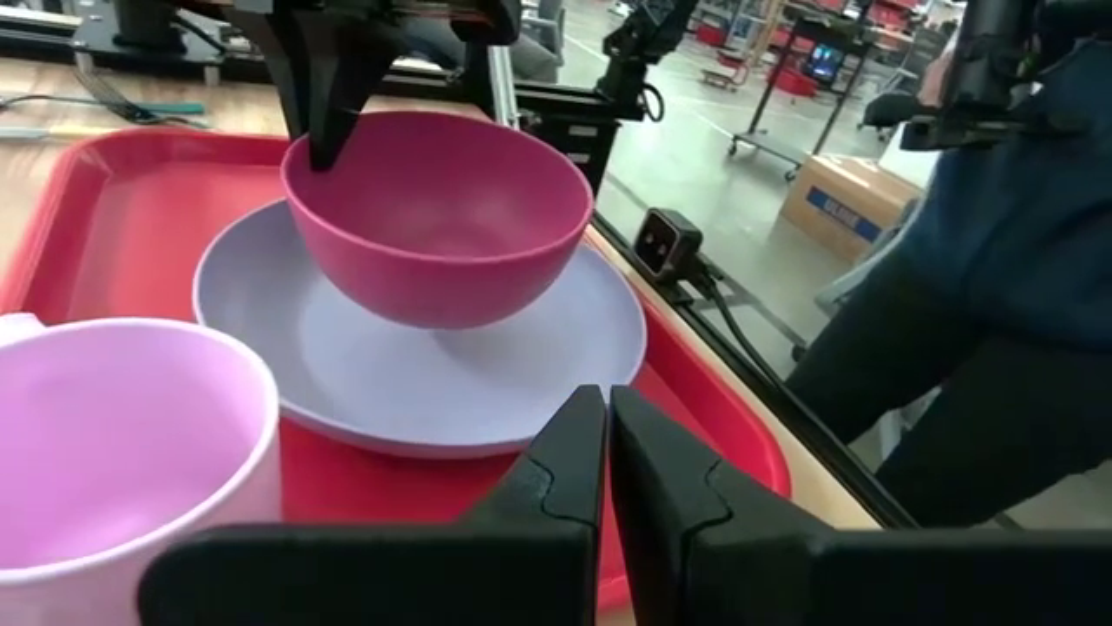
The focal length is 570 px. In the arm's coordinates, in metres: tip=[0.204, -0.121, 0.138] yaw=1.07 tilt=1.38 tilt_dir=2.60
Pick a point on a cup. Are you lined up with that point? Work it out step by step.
Cup: pixel (120, 454)
Spot straight below the gripper: below the image
Offset right in the image ≈ -0.145 m
Offset up in the image ≈ 0.057 m
Image right, in the arm's axes = (cos(yaw), sin(yaw)) = (cos(1.07), sin(1.07)) = (0.480, 0.877)
Image up, in the arm's axes = (-sin(yaw), cos(yaw)) = (-0.877, 0.480)
Move = offset right × image right + offset up × image up = -0.145 × (0.480, 0.877) + 0.057 × (-0.877, 0.480) = (-0.120, -0.100) m
Target = tip + move = (0.204, -0.121) + (-0.120, -0.100) = (0.084, -0.221) m
Distance to move = √((-0.120)² + (-0.100)²) = 0.156 m
Lined up (within 0.02 m)? 0.156 ≥ 0.02, so no
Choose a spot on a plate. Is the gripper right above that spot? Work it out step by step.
Plate: pixel (520, 355)
Spot straight below the gripper: below the image
Offset right in the image ≈ -0.007 m
Offset up in the image ≈ 0.200 m
Image right, in the arm's axes = (cos(yaw), sin(yaw)) = (cos(1.07), sin(1.07)) = (0.480, 0.877)
Image up, in the arm's axes = (-sin(yaw), cos(yaw)) = (-0.877, 0.480)
Move = offset right × image right + offset up × image up = -0.007 × (0.480, 0.877) + 0.200 × (-0.877, 0.480) = (-0.179, 0.090) m
Target = tip + move = (0.204, -0.121) + (-0.179, 0.090) = (0.025, -0.031) m
Distance to move = √((-0.179)² + 0.090²) = 0.200 m
Lined up (within 0.02 m)? 0.200 ≥ 0.02, so no
